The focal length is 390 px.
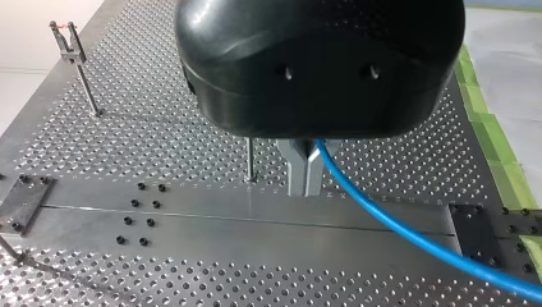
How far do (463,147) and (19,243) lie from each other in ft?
2.206

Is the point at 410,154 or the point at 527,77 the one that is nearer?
the point at 410,154

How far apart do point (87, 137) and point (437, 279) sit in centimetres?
56.3

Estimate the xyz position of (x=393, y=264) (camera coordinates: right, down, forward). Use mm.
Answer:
(153, 132, 504)

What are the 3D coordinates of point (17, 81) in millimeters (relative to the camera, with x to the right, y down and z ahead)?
(-499, -157, 756)

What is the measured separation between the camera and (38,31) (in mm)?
878

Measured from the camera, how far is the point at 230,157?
2.034 ft

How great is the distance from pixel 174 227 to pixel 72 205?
151mm

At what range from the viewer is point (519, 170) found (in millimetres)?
614

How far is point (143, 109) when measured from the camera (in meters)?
0.686

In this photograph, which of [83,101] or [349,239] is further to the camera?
[83,101]

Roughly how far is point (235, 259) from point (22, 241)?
0.923ft

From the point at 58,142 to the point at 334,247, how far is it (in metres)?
0.464

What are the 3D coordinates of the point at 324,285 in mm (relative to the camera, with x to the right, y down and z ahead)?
(61, 153, 482)

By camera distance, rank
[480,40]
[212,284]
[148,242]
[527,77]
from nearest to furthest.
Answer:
[212,284], [148,242], [527,77], [480,40]

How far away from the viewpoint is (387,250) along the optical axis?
517 millimetres

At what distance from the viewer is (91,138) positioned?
2.087 ft

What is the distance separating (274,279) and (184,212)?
0.524ft

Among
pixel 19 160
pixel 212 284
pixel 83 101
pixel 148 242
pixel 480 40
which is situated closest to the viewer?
pixel 212 284

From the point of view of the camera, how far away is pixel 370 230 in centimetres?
53.7

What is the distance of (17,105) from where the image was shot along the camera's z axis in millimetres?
715

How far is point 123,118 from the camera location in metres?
0.670

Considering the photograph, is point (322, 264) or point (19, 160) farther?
point (19, 160)
